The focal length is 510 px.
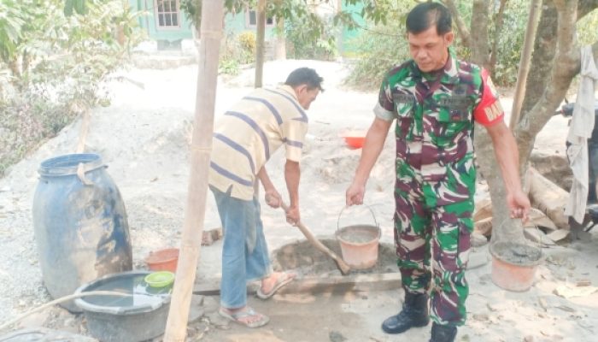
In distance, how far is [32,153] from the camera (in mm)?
6852

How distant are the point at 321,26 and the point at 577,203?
2.44 m

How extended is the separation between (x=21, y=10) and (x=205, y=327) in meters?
4.97

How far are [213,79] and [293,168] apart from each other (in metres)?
1.47

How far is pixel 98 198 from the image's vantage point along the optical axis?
324 centimetres

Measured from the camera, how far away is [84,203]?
3160mm

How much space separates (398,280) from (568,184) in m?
3.54

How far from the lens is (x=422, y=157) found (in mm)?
2613

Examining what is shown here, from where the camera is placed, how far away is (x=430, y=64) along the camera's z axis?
2463 millimetres

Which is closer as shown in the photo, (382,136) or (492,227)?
(382,136)

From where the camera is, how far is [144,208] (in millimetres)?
4980

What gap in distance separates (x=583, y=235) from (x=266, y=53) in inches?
533

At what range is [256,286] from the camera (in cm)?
361

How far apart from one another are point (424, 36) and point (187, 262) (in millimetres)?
1486

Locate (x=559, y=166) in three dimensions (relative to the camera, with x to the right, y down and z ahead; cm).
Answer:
(315, -6, 620)

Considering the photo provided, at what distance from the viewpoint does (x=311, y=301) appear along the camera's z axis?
352cm

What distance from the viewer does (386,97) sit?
2.74m

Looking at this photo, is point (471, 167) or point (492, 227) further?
point (492, 227)

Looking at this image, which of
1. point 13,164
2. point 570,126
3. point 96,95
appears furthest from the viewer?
point 96,95

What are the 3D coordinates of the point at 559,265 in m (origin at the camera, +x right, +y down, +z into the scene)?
(2.01, 0.73, 3.94)

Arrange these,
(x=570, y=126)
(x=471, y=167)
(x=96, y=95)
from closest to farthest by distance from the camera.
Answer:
(x=471, y=167), (x=570, y=126), (x=96, y=95)

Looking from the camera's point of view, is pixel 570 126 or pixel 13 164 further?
pixel 13 164

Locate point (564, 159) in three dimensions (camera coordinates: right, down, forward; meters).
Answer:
(3.22, -0.14, 6.20)
